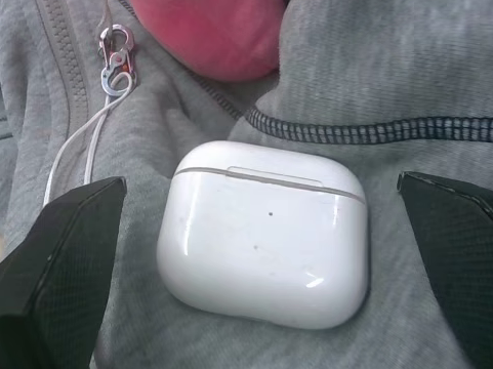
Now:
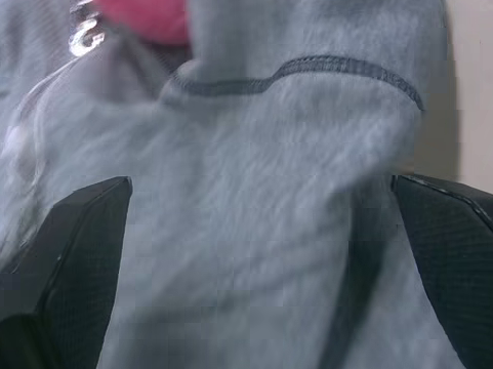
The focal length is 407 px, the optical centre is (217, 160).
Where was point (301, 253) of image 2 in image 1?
out of view
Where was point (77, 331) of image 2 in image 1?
on the gripper
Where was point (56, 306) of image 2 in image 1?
on the gripper
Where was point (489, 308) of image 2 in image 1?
on the gripper
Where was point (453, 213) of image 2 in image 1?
on the gripper
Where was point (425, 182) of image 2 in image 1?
on the gripper
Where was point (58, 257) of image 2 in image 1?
on the gripper
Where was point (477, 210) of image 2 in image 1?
on the gripper
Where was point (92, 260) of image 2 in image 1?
on the gripper
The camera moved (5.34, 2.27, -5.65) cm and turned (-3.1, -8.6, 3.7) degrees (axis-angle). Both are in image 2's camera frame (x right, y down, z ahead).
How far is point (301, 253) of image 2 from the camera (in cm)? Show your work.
Same point in image 1: out of view, so can't triangulate
Depth by eye ≈ 9.3 cm
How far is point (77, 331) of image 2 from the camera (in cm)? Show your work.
Same point in image 1: it moves with the camera, so can't triangulate
Depth by eye ≈ 6.8 cm
